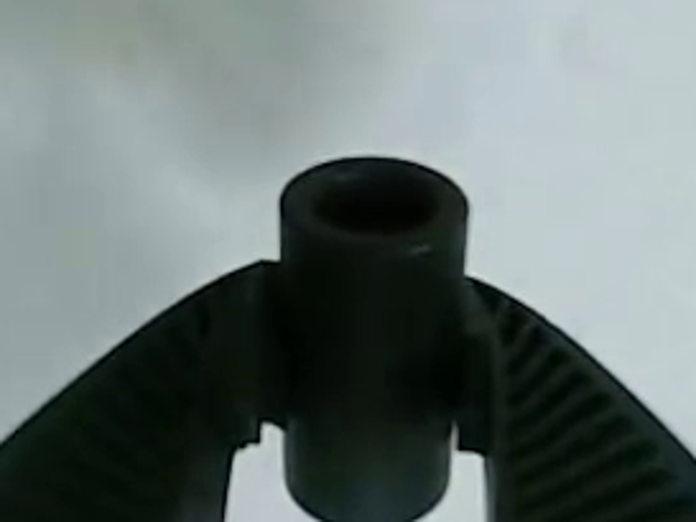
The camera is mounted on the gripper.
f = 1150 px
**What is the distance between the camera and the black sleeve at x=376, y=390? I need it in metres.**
0.121 m

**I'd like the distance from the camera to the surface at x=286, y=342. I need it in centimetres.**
12.5 cm

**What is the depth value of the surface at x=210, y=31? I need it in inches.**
5.9 in

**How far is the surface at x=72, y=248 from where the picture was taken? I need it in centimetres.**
15.8 cm

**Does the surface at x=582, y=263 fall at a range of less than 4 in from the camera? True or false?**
False

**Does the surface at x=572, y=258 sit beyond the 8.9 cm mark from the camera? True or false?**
True

